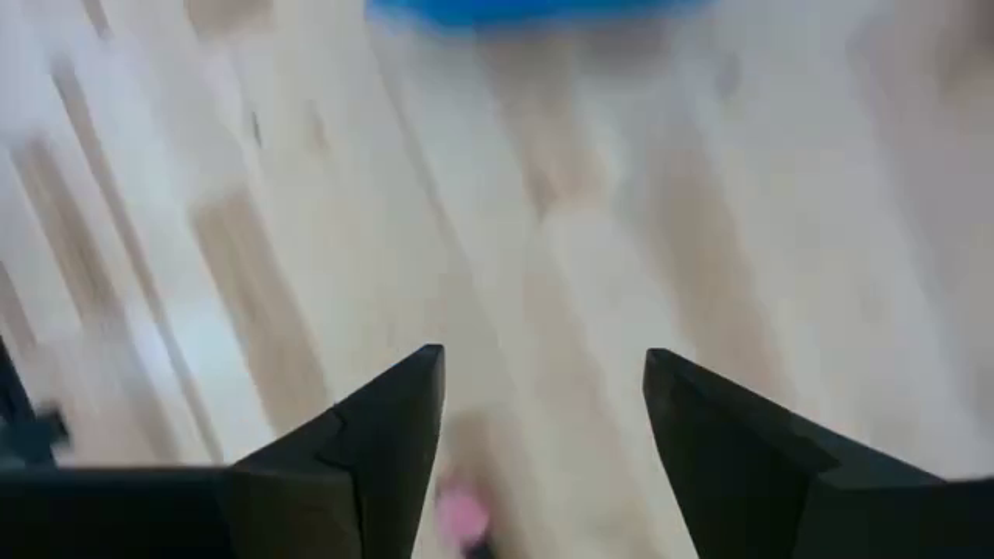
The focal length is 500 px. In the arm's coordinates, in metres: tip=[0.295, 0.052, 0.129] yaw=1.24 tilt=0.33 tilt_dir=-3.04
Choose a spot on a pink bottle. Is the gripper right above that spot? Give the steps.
Pink bottle: pixel (460, 514)
Going straight down, the gripper lands at: (558, 301)
Error right in the picture ≈ -0.050 m
Error up in the picture ≈ -0.113 m
Picture right, in the arm's axes = (cos(yaw), sin(yaw)) = (cos(1.24), sin(1.24)) = (0.325, 0.946)
Picture up, in the arm's axes = (-sin(yaw), cos(yaw)) = (-0.946, 0.325)
Move = error right × picture right + error up × picture up = -0.050 × (0.325, 0.946) + (-0.113) × (-0.946, 0.325) = (0.091, -0.084) m
Goal = tip + move = (0.295, 0.052) + (0.091, -0.084) = (0.386, -0.032) m
Distance to move = √(0.091² + (-0.084)²) = 0.124 m
Lined up (within 0.02 m)? 0.124 ≥ 0.02, so no
